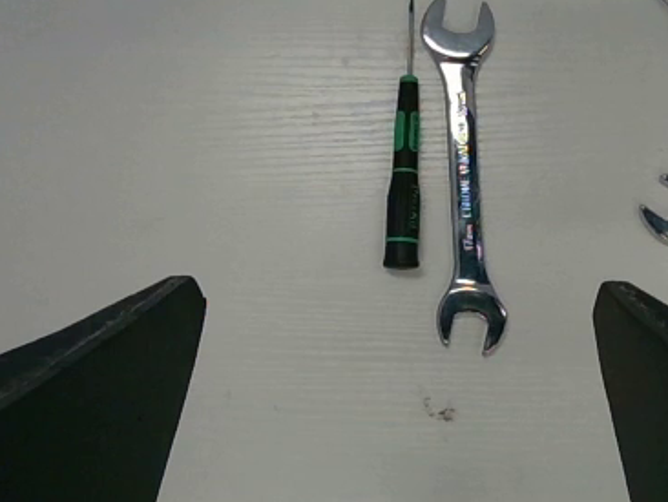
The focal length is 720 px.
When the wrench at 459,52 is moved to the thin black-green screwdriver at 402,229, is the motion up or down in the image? down
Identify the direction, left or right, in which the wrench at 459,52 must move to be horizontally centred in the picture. left
